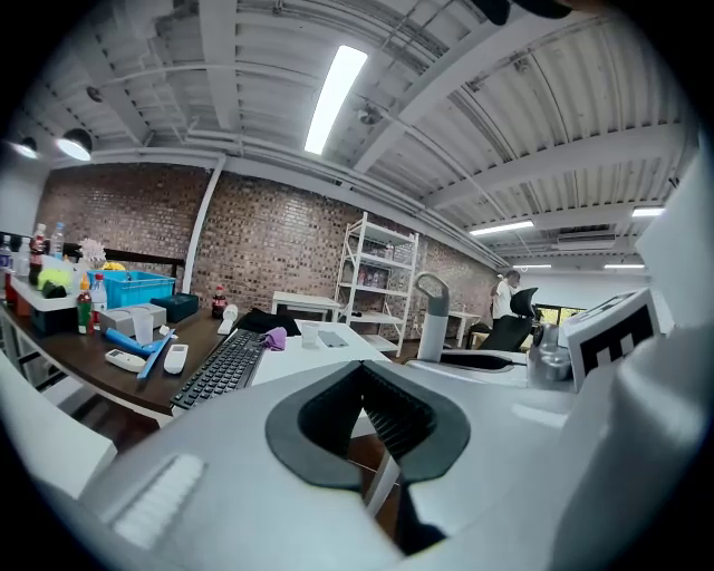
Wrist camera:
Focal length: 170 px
**How much farther away does the point at (482,281) sit than the point at (267,228), in metres?**
Approx. 2.6 m

**How much farther away does the point at (378,166) sit than the point at (295,158), in metres?**
Approx. 0.5 m

**How much farther away does the point at (424,261) sit than the point at (287,170), in metres?**
Approx. 1.3 m

**Can you estimate how far the point at (267,228) is from the point at (424,261), in metres?**
Approx. 3.0 m

